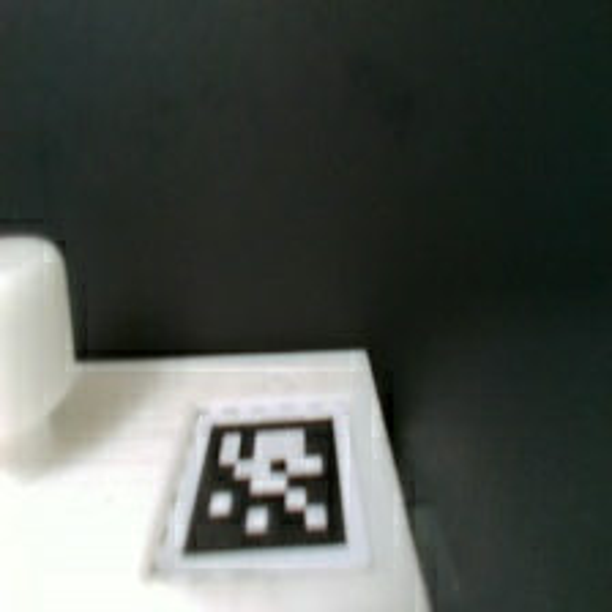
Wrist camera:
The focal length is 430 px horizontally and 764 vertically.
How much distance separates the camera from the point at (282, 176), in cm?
I'd estimate 11.6 centimeters.
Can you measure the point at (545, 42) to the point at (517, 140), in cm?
~1.5 centimeters
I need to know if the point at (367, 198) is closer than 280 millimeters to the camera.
yes
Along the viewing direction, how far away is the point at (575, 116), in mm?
Close to 115 millimeters.
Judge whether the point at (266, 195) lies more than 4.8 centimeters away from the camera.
yes
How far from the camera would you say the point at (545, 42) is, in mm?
112 millimeters, roughly.
